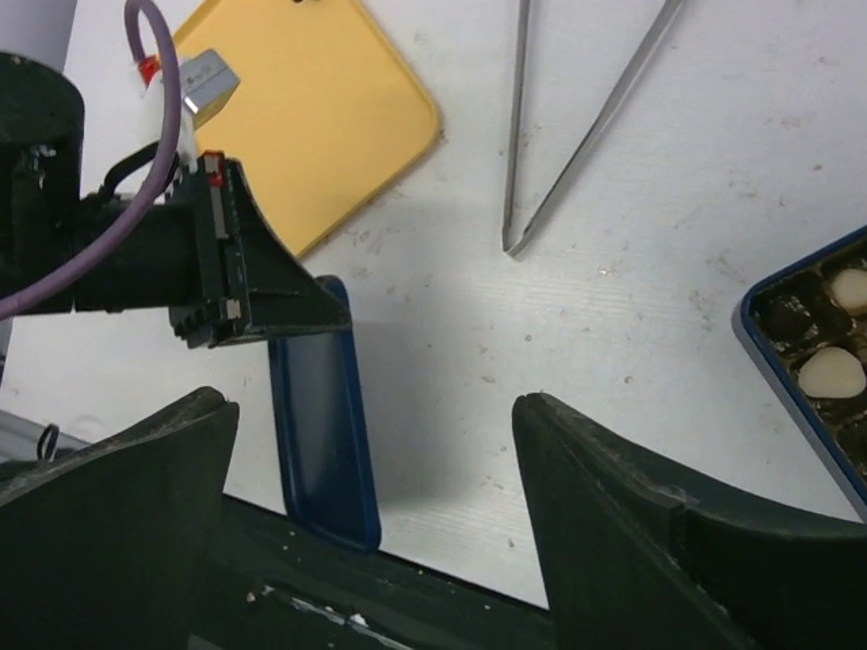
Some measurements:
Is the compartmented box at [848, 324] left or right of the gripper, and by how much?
Right by 27.9 cm
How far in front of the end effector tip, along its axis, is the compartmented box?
13.9 cm
